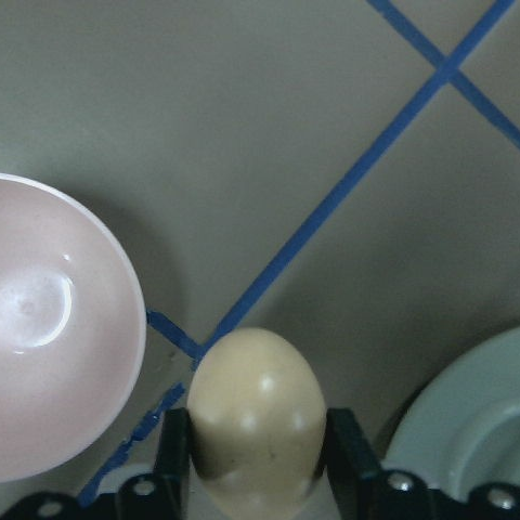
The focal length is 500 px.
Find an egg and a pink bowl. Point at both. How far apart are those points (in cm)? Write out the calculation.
Egg: at (256, 405), depth ≈ 13.6 cm
Pink bowl: at (5, 308), depth ≈ 29.5 cm
Offset in the image plane ≈ 13.5 cm
Depth offset = 29.5 − 13.6 = 15.9 cm
Distance = √(offset in the image plane² + depth offset²) = √(13.5² + 15.9²) = 20.9 cm
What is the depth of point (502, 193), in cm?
32.5
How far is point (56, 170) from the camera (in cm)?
30.1
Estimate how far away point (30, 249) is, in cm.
29.2
